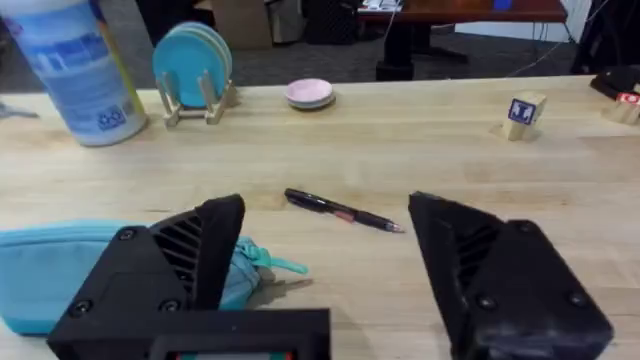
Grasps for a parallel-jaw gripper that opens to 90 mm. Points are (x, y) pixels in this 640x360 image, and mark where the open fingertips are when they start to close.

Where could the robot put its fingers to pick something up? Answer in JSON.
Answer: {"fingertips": [[505, 111], [543, 128]]}

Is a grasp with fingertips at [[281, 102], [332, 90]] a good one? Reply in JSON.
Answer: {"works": true}

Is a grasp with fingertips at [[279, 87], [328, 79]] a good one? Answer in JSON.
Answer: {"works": false, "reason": "misses"}

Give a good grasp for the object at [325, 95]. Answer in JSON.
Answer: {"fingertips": [[282, 101], [337, 95]]}

